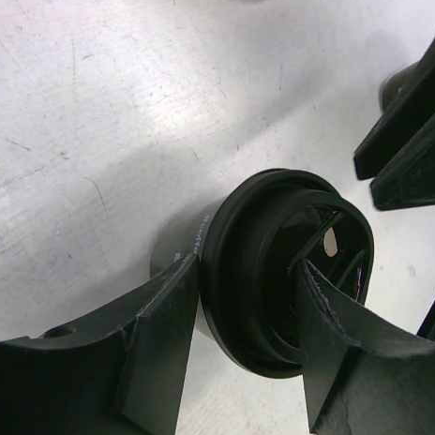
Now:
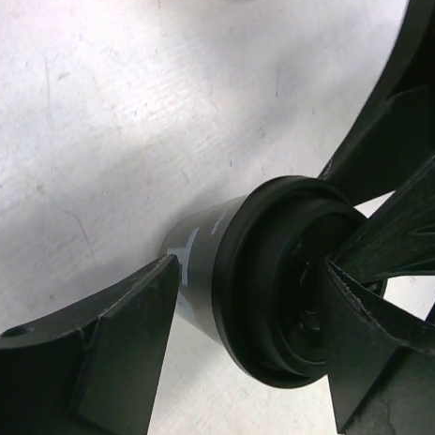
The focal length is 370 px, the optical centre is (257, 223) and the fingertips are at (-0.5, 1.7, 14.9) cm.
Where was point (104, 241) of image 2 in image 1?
[120, 208]
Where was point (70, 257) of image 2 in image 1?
[88, 220]
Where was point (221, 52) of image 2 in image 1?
[229, 47]
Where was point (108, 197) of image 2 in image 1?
[124, 167]
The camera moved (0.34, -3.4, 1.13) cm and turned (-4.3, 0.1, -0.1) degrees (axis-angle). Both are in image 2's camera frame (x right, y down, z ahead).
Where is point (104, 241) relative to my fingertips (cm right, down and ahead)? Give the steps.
Match in image 1: (120, 208)
Lens distortion: small
Corrected for the turn = (120, 208) rotated by (4.3, -0.1, 0.1) degrees = (119, 180)
Parallax in y = 180 - 241 = -61 px
Pixels from centre = 180 - 223 = -43 px
Depth = (focal length * move down - pixels from centre * move ahead) / parallax = (370 * (-3.4) - (-43) * 1.13) / (-61) = (-1258 - (-48.59)) / (-61) = -1209.41 / (-61) = 19.8 cm
Right of the camera = (x - centre x) * depth / focal length = (104 - 257) * 19.8 / 370 = -8.2 cm
Down from the camera = (y - centre y) * depth / focal length = (241 - 223) * 19.8 / 370 = 1.0 cm
From the fingertips = (right, down, depth) - fingertips = (-8.2, 1.0, 19.8) - (-0.5, 1.7, 14.9) = (-7.7, -0.7, 4.9) cm
Between the fingers? no
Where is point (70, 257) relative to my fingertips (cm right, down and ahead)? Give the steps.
Match in image 1: (88, 220)
Lens distortion: small
Corrected for the turn = (88, 220) rotated by (4.3, -0.1, 0.1) degrees = (87, 192)
Parallax in y = 192 - 257 = -65 px
Pixels from centre = 192 - 223 = -31 px
Depth = (focal length * move down - pixels from centre * move ahead) / parallax = (370 * (-3.4) - (-31) * 1.13) / (-65) = (-1258 - (-35.03)) / (-65) = -1222.97 / (-65) = 18.8 cm
Right of the camera = (x - centre x) * depth / focal length = (70 - 257) * 18.8 / 370 = -9.5 cm
Down from the camera = (y - centre y) * depth / focal length = (257 - 223) * 18.8 / 370 = 1.7 cm
From the fingertips = (right, down, depth) - fingertips = (-9.5, 1.7, 18.8) - (-0.5, 1.7, 14.9) = (-9.0, 0.0, 3.9) cm
Between the fingers? no
